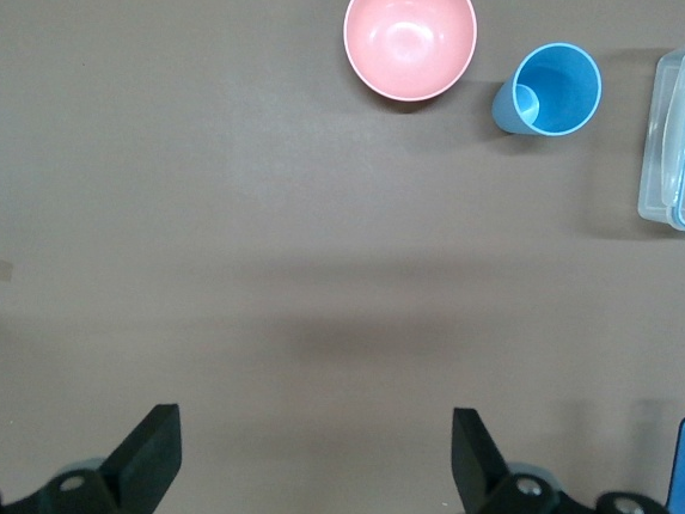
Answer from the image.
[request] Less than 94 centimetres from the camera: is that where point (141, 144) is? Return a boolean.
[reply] True
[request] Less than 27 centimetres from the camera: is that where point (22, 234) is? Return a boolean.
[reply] False
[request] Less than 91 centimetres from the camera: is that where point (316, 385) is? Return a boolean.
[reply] True
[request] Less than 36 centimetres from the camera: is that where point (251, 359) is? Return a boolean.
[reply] False
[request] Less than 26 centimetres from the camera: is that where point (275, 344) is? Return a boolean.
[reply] False
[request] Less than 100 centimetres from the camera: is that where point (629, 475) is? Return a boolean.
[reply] True
